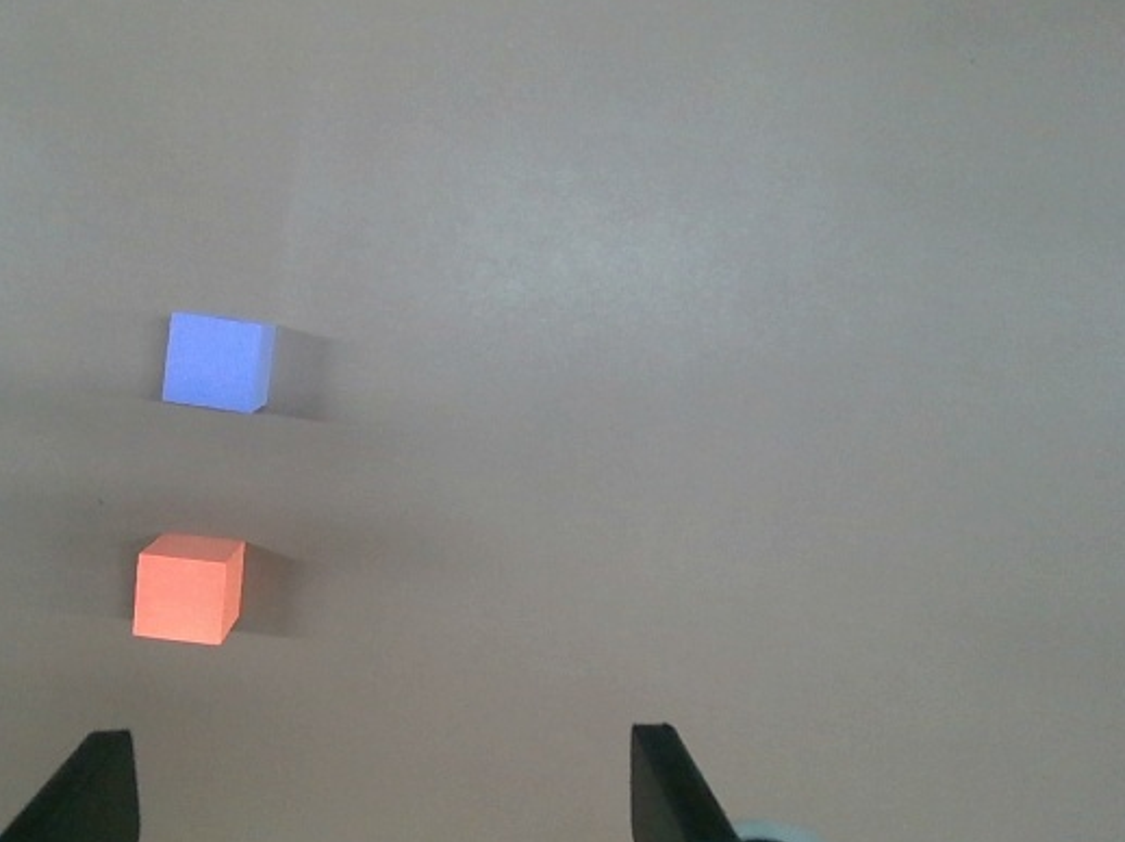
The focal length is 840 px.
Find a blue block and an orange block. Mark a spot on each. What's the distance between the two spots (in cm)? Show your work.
Blue block: pixel (220, 356), depth ≈ 55.7 cm
Orange block: pixel (185, 573), depth ≈ 58.4 cm
Gap in the image plane ≈ 15.2 cm
Depth gap = 58.4 - 55.7 = 2.7 cm
Total distance = √(gap in the image plane² + depth gap²) = √(15.2² + 2.7²) = 15.4 cm
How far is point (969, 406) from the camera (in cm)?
62.9
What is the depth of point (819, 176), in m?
0.60
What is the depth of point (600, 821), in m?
0.68
